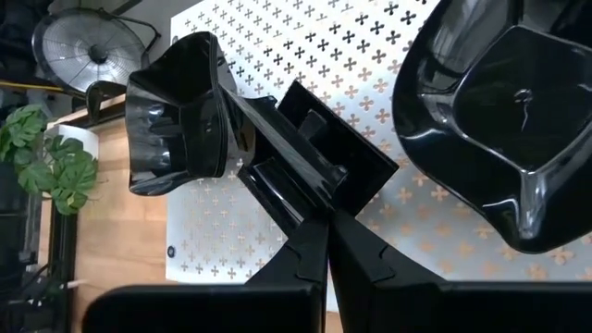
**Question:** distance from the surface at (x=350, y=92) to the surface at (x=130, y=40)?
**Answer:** approx 210.3 cm

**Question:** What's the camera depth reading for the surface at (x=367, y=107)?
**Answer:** 15.6 cm or so.

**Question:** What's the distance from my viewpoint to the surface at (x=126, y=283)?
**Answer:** 49.8 cm, roughly.

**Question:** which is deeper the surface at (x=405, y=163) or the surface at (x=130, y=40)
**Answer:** The surface at (x=130, y=40) sits farther back.

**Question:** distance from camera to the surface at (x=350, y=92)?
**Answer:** Roughly 16.2 cm from the viewpoint.

